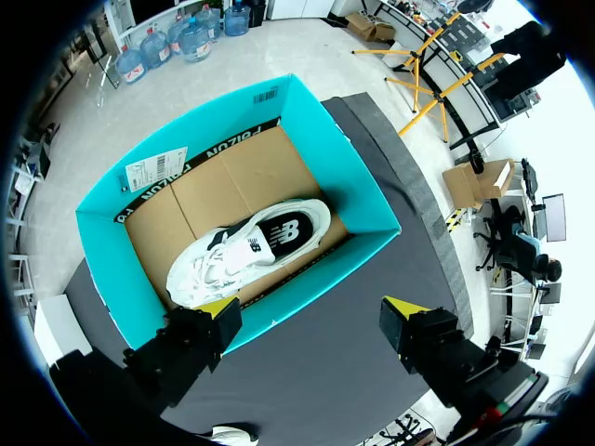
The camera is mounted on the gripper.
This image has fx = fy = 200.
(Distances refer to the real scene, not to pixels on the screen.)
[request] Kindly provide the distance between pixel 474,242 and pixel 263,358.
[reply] approximately 232.6 cm
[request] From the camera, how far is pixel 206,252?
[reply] approximately 25.6 cm
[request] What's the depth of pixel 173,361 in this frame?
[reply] approximately 4.2 cm
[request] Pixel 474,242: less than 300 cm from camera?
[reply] yes
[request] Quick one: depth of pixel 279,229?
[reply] approximately 30.4 cm
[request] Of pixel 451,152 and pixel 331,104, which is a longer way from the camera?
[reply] pixel 451,152
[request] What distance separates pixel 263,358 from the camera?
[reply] approximately 32.3 cm
